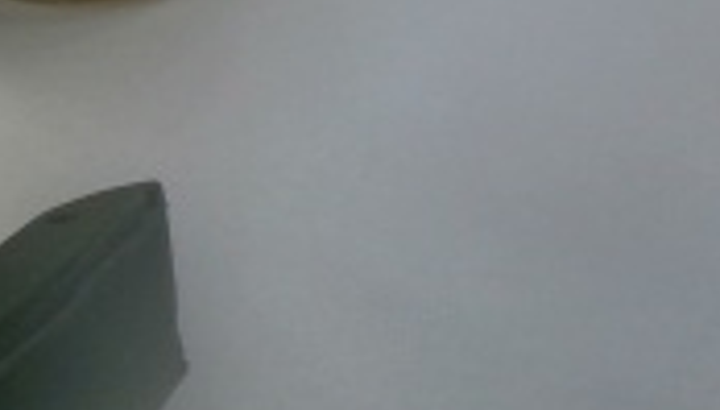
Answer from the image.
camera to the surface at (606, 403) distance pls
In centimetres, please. 14.8
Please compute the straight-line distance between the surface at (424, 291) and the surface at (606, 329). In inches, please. 1.4
